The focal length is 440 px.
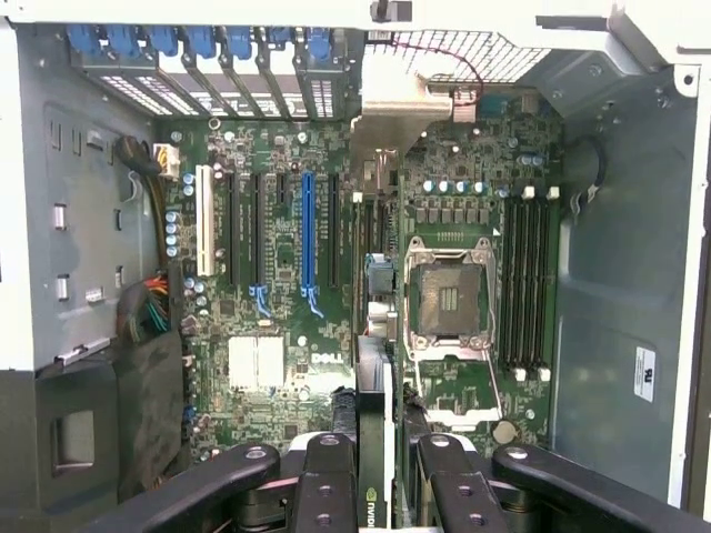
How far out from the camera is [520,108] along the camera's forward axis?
13.69 inches

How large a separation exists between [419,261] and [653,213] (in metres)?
0.161

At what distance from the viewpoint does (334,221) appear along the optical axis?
35.3 cm

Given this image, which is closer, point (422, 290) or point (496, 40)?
point (496, 40)

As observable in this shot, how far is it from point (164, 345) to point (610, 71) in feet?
1.068

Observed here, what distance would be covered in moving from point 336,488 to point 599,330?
0.935 ft

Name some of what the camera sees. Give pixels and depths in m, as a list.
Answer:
- CPU socket [450,294]: 0.361 m
- gpu [372,444]: 0.126 m

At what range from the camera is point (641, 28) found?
8.15 inches

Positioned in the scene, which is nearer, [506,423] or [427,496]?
[427,496]

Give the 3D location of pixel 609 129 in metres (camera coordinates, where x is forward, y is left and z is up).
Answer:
(0.294, -0.173, 0.097)

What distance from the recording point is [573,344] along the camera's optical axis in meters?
0.341

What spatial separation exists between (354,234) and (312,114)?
3.84 inches

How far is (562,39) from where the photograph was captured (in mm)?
218

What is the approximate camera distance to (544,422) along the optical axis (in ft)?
1.229

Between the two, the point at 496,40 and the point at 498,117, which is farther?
the point at 498,117

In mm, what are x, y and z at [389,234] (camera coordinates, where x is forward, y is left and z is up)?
(356, -28, 30)

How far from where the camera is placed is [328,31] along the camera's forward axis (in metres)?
0.226

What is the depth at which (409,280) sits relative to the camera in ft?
1.177
